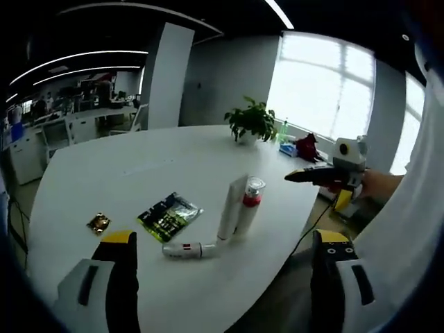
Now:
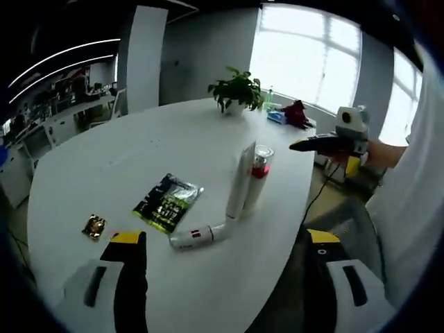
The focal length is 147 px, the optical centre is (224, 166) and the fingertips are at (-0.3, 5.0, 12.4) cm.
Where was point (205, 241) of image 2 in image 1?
[193, 255]
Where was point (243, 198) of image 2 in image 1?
[233, 223]
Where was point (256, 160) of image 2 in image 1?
[248, 191]
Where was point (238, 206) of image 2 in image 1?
[229, 230]
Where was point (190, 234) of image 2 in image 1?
[182, 247]
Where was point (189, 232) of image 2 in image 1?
[181, 245]
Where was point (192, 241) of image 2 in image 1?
[182, 252]
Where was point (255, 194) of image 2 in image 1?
[247, 221]
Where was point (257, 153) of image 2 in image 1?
[249, 184]
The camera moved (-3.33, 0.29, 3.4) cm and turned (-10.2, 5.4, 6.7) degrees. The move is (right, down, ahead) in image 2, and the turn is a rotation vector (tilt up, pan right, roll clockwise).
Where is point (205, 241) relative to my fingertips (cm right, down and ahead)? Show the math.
Same point in image 1: (193, 255)
Lens distortion: large, but it has little effect on this depth
With the camera's turn undone = (193, 255) rotated by (10.2, -5.4, -6.7) degrees = (190, 227)
Shift in x = 190 − 205 = -15 px
Pixels from centre = 190 − 224 = -34 px
Depth = (focal length × move right − pixels from centre × move ahead) ÷ shift = (147 × (-3.33) − (-34) × 3.4) ÷ (-15) = (-489.51 − (-115.6)) ÷ (-15) = -373.91 ÷ (-15) = 24.9 cm
Right of the camera ≈ -3.7 cm
Down from the camera ≈ 14.2 cm
Offset = (right, down, depth) − fingertips = (-3.7, 14.2, 24.9) − (-0.3, 5.0, 12.4) = (-3.4, 9.2, 12.5) cm
Between the fingers? no
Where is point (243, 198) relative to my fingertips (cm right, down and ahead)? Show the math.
Same point in image 1: (233, 223)
Lens distortion: small
With the camera's turn undone = (233, 223) rotated by (10.2, -5.4, -6.7) degrees = (224, 194)
Shift in x = 224 − 243 = -19 px
Pixels from centre = 224 − 224 = 0 px
Depth = (focal length × move right − pixels from centre × move ahead) ÷ shift = (147 × (-3.33) − 0 × 3.4) ÷ (-19) = (-489.51 − 0) ÷ (-19) = -489.51 ÷ (-19) = 25.8 cm
Right of the camera = (x − centre x) × depth ÷ focal length = (243 − 224) × 25.8 ÷ 147 = 3.3 cm
Down from the camera = (y − centre y) × depth ÷ focal length = (198 − 166) × 25.8 ÷ 147 = 5.6 cm
Offset = (right, down, depth) − fingertips = (3.3, 5.6, 25.8) − (-0.3, 5.0, 12.4) = (3.6, 0.6, 13.4) cm
Between the fingers? no
